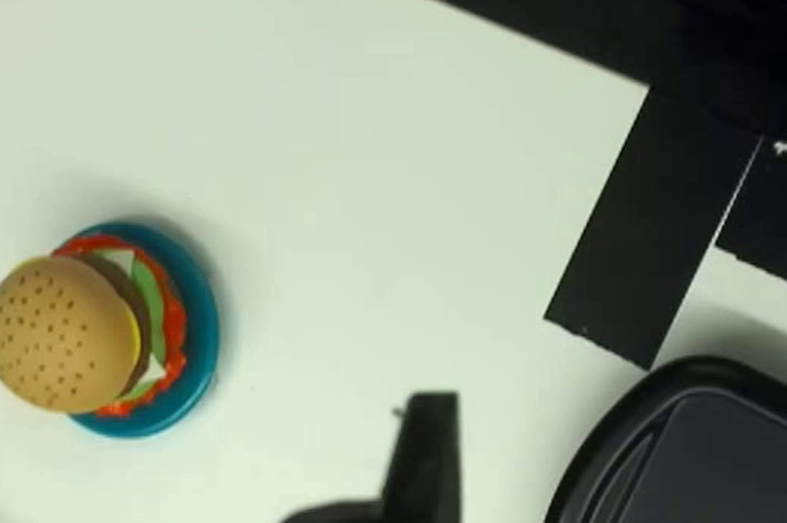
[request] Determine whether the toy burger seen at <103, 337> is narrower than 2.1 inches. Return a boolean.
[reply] False
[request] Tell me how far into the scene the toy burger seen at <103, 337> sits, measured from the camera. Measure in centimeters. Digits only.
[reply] 47.3
